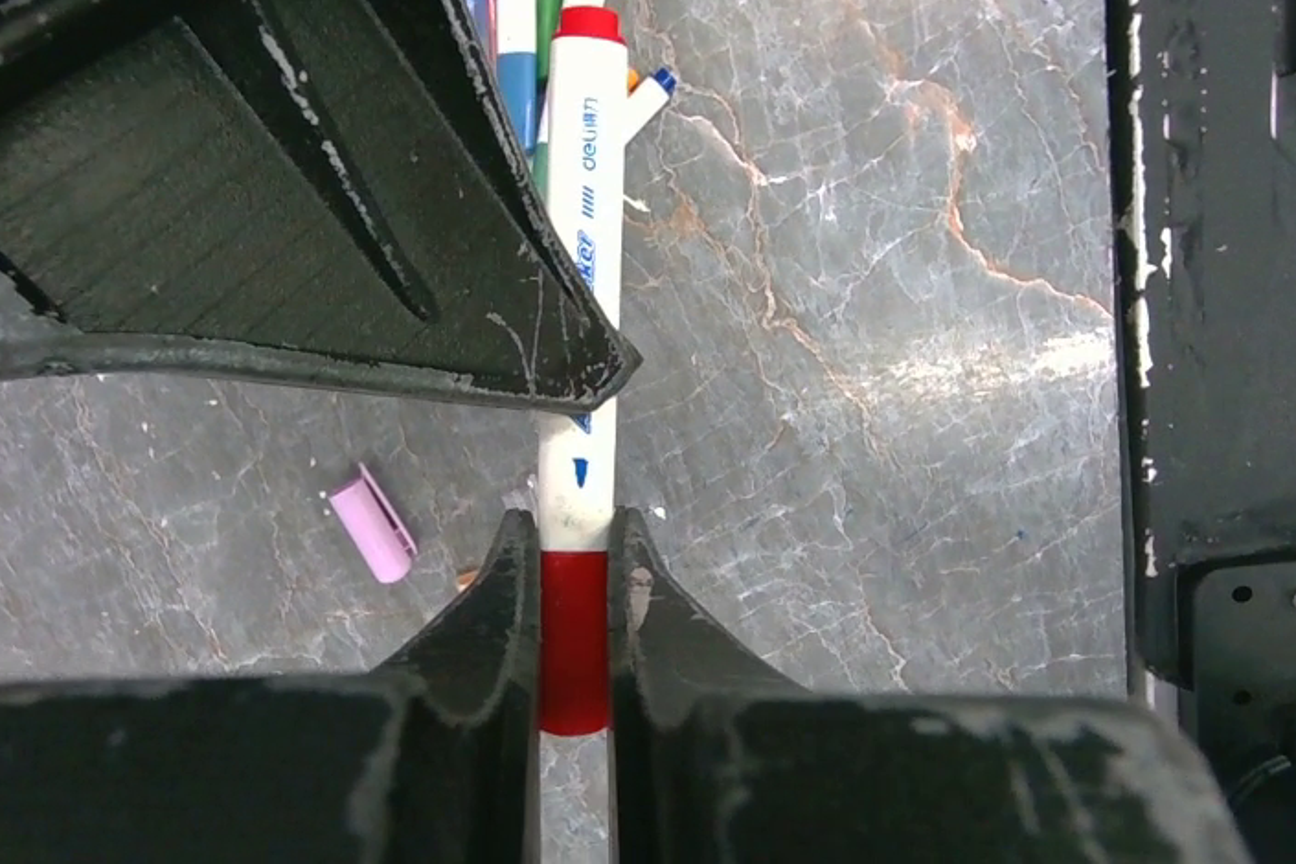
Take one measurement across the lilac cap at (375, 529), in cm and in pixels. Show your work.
True span ~ 4.0 cm
Opposite edges: (348, 483), (403, 574)
Apparent span = sqrt((403 - 348)**2 + (574 - 483)**2) = 106 px
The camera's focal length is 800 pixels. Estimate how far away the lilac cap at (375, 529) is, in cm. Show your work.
Distance = focal length * true span / apparent span = 800 * 4.0 / 106 = 30.2 cm
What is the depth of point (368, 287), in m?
0.099
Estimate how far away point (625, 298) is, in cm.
28.4
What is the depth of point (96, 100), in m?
0.078
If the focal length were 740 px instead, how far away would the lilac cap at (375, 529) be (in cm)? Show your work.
Distance = focal length * true span / apparent span = 740 * 4.0 / 106 = 27.9 cm
